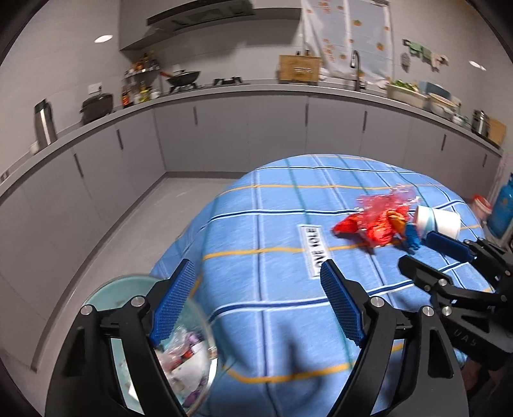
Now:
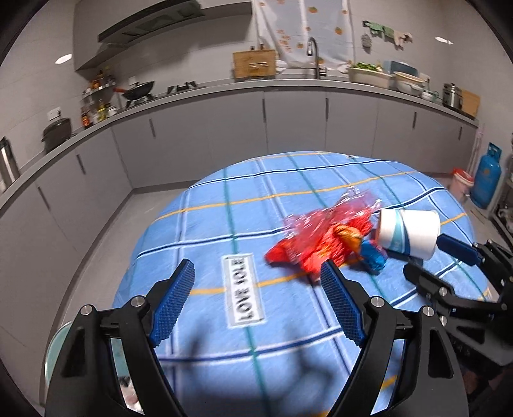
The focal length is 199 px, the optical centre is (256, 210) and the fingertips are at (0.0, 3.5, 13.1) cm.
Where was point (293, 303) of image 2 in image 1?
[357, 265]
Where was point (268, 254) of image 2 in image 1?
[335, 227]
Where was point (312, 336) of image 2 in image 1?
[371, 290]
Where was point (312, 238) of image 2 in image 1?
[373, 215]
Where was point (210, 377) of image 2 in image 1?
[296, 319]
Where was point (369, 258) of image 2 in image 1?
[409, 238]
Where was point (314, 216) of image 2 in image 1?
[376, 198]
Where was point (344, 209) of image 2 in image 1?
[395, 198]
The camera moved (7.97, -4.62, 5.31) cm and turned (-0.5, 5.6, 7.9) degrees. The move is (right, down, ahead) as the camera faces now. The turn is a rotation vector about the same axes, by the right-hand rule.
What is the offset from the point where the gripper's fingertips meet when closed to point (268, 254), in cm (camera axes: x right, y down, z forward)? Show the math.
Same point in image 1: (335, 227)
Lens distortion: too large to triangulate
Estimated depth: about 23.4 cm
Right of the camera = (x - centre x) * depth / focal length = (268 - 256) * 23.4 / 199 = 1.4 cm
Down from the camera = (y - centre y) * depth / focal length = (254 - 210) * 23.4 / 199 = 5.2 cm
Offset = (right, down, depth) - fingertips = (1.4, 5.2, 23.4) - (0.0, 3.5, 13.1) = (1.4, 1.7, 10.3) cm
Is that point where the fingertips would close? no
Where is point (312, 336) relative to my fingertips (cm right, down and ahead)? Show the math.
Same point in image 1: (371, 290)
Lens distortion: too large to triangulate
Estimated depth: about 16.1 cm
Right of the camera: about 5.4 cm
Down from the camera: about 12.3 cm
Offset = (right, down, depth) - fingertips = (5.4, 12.3, 16.1) - (0.0, 3.5, 13.1) = (5.4, 8.8, 3.0) cm
Is that point where the fingertips would close? no
